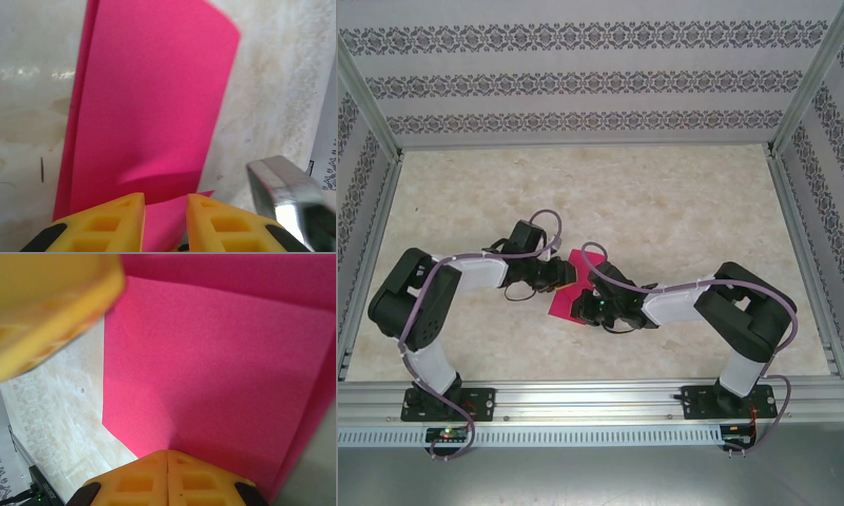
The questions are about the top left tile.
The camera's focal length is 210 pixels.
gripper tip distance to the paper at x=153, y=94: 0.052 m
